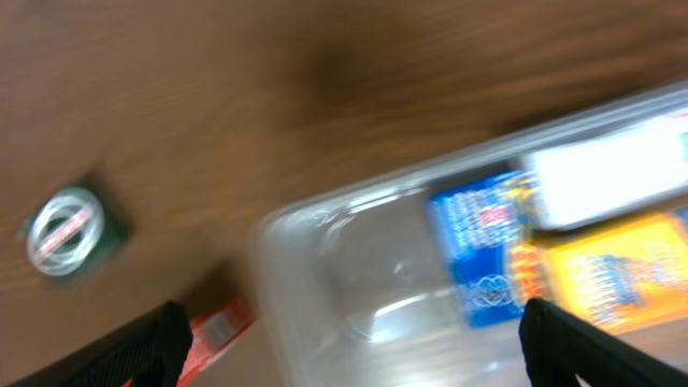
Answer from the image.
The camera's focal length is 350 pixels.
> Are the gripper and the blue Kool box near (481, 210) aligned to within 5 centimeters? Answer yes or no.
no
> Depth of the blue Kool box from the viewer? [centimetres] Use a full sentence.
The z-distance from the camera to the blue Kool box is 24.4 centimeters.
